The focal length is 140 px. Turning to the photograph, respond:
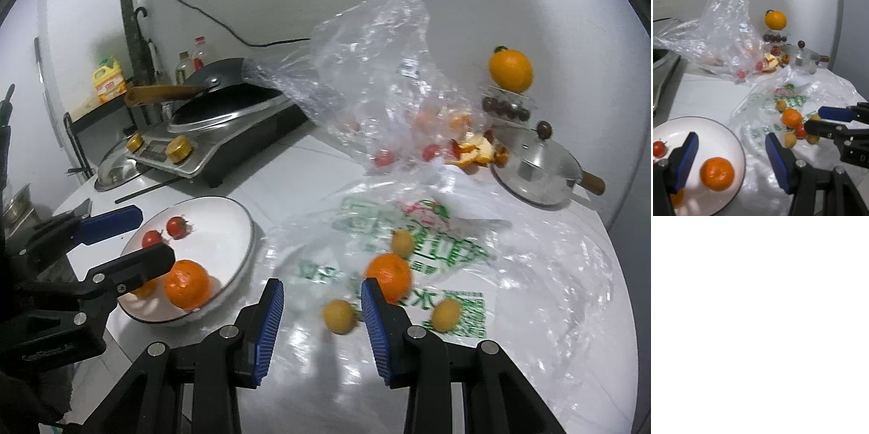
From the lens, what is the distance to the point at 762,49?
1.385ft

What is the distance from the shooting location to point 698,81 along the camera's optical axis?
38.0cm

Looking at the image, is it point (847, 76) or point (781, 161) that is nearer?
point (781, 161)

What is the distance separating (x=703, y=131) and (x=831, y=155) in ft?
0.788

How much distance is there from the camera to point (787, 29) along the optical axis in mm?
679

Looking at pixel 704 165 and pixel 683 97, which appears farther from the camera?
pixel 683 97

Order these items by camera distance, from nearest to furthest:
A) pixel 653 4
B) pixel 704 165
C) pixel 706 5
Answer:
pixel 704 165 → pixel 706 5 → pixel 653 4

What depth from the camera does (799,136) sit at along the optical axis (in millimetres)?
252

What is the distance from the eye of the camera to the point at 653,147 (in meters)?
0.163

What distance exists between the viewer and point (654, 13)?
0.374 metres

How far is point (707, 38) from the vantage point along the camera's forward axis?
0.304m

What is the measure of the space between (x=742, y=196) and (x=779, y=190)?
0.171ft

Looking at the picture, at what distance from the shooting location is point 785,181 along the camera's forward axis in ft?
0.246

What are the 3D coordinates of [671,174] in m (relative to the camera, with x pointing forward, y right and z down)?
(0.062, -0.048, 0.040)

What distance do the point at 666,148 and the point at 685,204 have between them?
10.2 centimetres

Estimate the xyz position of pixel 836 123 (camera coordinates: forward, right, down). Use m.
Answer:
(0.138, 0.084, 0.018)

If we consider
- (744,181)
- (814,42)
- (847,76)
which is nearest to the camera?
(744,181)

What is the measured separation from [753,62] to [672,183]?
38.8 cm

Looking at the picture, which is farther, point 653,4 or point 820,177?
point 653,4

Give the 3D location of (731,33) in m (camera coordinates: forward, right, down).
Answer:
(0.337, -0.073, -0.203)

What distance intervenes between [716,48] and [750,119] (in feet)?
0.733

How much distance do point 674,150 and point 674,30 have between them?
1.515 feet

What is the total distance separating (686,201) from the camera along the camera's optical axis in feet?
0.441
